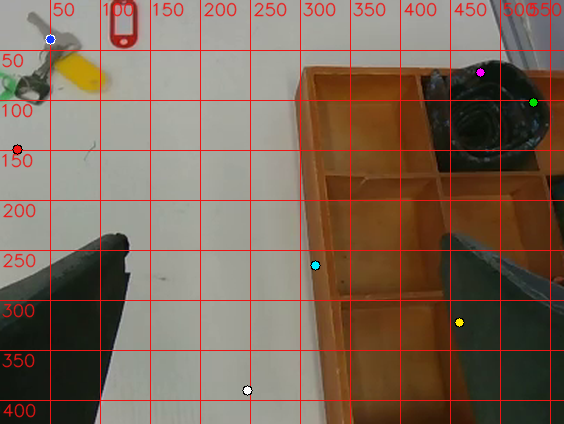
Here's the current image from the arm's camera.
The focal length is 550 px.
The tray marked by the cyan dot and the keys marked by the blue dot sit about 27 cm from each other.
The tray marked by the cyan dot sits 38 cm from the camera.
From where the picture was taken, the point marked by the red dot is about 40 cm away.
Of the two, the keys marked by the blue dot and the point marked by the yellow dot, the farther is the keys marked by the blue dot.
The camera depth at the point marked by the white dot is 37 cm.
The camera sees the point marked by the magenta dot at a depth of 39 cm.
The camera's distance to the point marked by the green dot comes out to 39 cm.
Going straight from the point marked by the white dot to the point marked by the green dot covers 29 cm.
